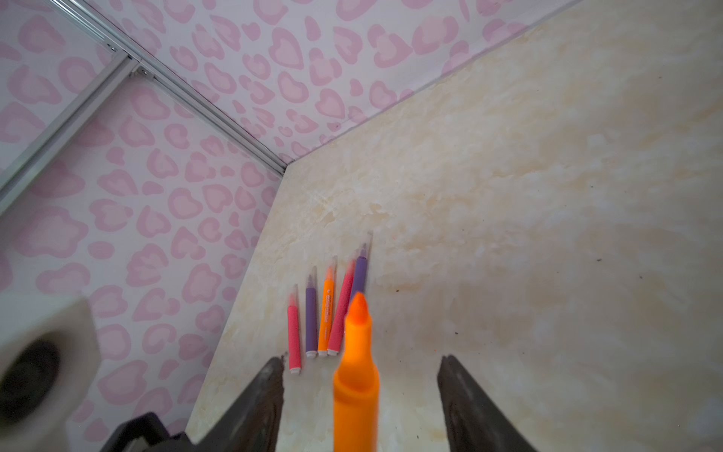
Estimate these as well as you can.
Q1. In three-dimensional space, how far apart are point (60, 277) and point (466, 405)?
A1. Looks like 27.1 inches.

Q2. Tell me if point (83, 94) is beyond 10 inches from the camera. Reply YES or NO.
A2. YES

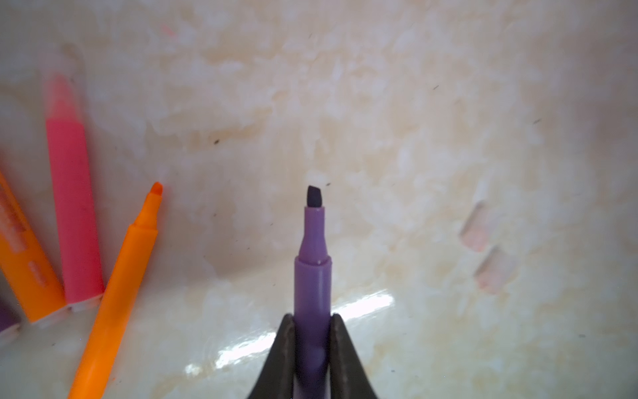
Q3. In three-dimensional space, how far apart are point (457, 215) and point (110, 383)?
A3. Looks like 10.7 inches.

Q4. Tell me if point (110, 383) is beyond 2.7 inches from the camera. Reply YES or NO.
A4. YES

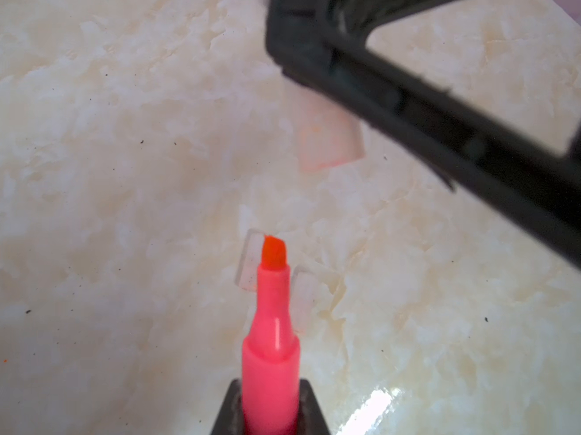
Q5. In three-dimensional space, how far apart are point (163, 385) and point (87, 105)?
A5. Looks like 7.9 inches.

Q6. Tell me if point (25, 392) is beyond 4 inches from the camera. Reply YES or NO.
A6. YES

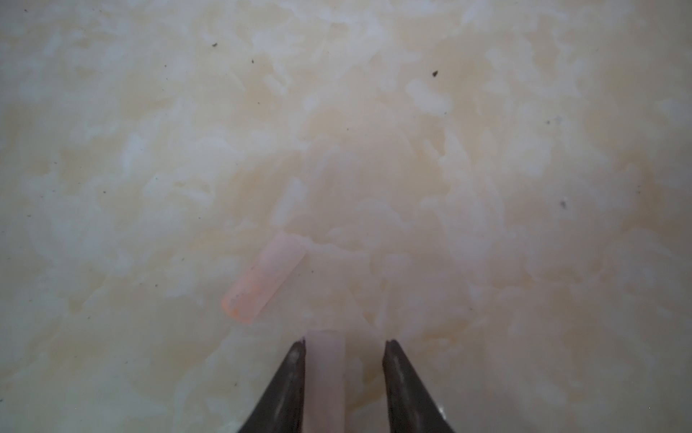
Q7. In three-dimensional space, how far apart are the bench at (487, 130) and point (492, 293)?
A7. Looks like 2.9 inches.

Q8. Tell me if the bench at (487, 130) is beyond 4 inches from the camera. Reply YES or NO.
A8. YES

